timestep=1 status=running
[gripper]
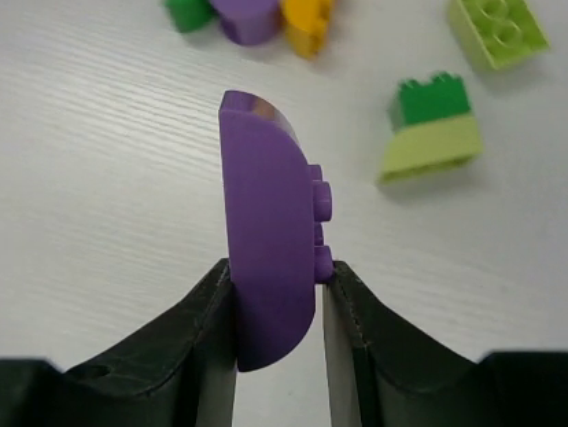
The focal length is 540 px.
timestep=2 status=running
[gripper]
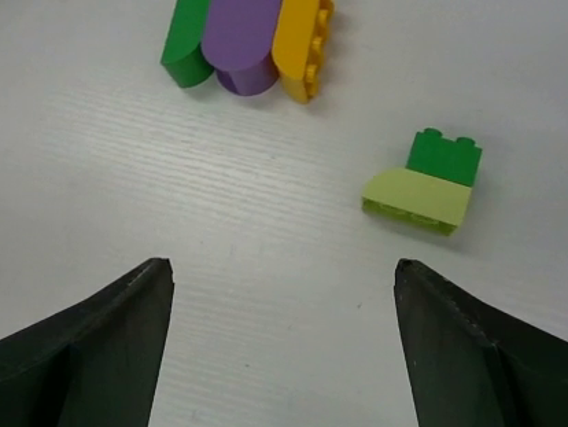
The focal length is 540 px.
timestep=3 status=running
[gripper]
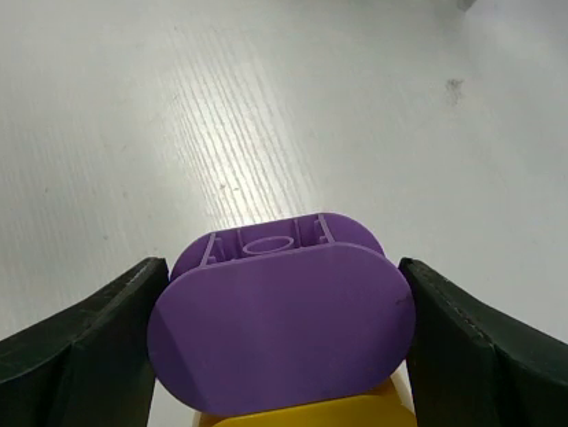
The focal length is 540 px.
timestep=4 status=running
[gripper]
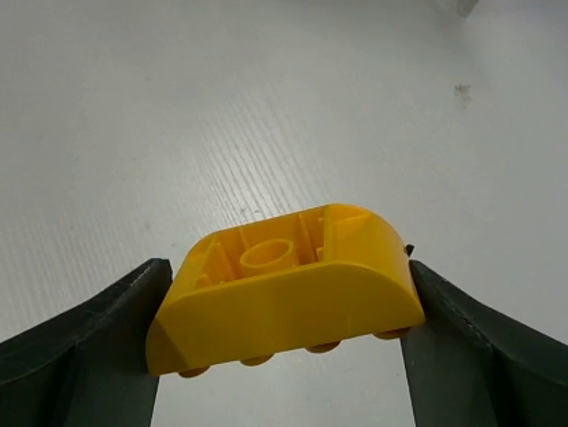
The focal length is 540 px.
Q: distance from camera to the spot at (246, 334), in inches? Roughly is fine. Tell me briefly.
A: Roughly 5 inches from the viewpoint.
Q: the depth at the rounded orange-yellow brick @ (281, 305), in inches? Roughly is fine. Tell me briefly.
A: Estimated at 5 inches.
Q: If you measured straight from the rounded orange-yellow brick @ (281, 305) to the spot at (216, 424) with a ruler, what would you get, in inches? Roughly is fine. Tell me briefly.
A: Looks like 7 inches.
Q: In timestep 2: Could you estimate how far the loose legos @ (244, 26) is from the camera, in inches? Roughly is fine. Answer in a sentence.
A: The loose legos @ (244, 26) sits about 11 inches away.
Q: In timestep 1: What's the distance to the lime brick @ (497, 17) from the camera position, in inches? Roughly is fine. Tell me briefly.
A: Around 11 inches.
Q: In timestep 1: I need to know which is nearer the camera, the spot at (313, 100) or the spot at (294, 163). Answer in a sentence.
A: The spot at (294, 163) is closer.
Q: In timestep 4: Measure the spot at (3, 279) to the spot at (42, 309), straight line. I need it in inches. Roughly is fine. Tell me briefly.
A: Best guess: 1 inch.
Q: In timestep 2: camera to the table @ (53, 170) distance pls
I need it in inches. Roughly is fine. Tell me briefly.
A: About 12 inches from the camera.
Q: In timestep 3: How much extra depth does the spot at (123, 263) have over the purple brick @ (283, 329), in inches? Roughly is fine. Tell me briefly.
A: Close to 6 inches.
